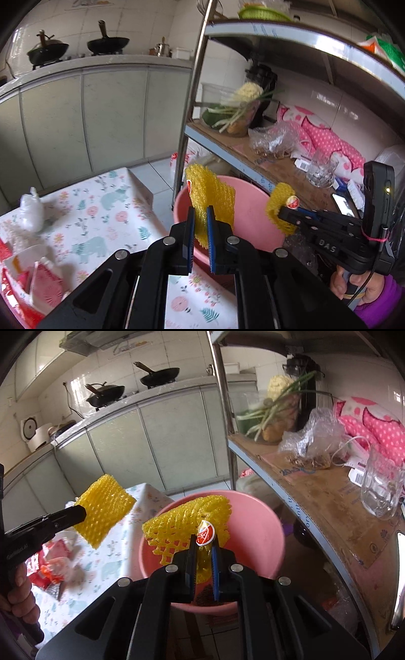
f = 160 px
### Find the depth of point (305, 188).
33.9 cm

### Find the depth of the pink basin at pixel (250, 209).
37.4 cm

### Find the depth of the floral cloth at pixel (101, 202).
24.3 cm

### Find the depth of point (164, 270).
6.1 cm

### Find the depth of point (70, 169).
71.5 cm

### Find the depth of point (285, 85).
57.2 cm

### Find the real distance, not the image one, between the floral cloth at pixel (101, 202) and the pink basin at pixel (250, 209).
33.9 cm

